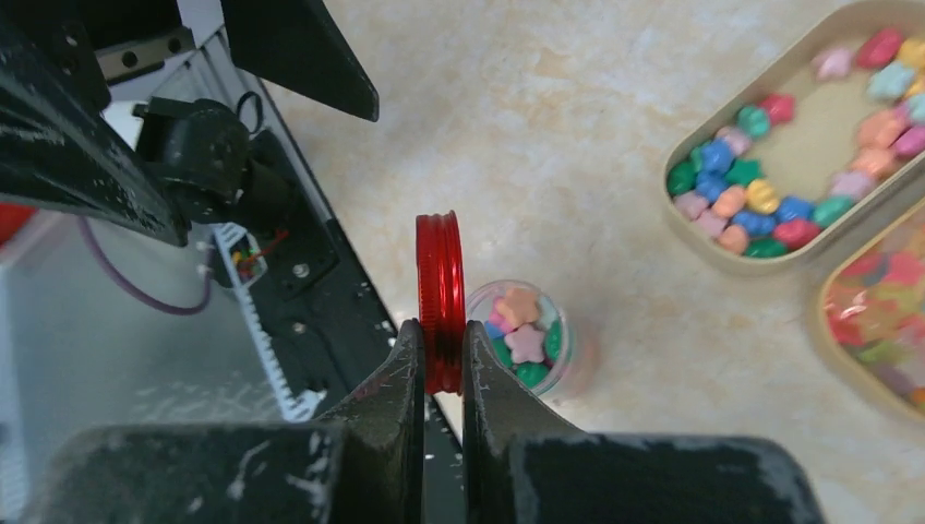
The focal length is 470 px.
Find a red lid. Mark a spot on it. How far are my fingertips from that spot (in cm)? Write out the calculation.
Where the fingertips would meet: pixel (450, 330), depth ≈ 14.9 cm
Red lid: pixel (441, 292), depth ≈ 13.7 cm
Ahead = object depth - fingertip depth = 13.7 - 14.9 = -1.2 cm
Right of the fingertips ≈ -0.2 cm
Down from the fingertips ≈ -1.3 cm
Total distance = √(ahead² + right² + down²) = √((-1.2)² + (-0.2)² + (-1.3)²) = 1.8 cm
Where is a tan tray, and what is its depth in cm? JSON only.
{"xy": [807, 147], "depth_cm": 31.6}
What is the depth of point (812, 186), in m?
0.309
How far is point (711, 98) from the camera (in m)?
0.354
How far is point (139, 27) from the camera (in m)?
0.185
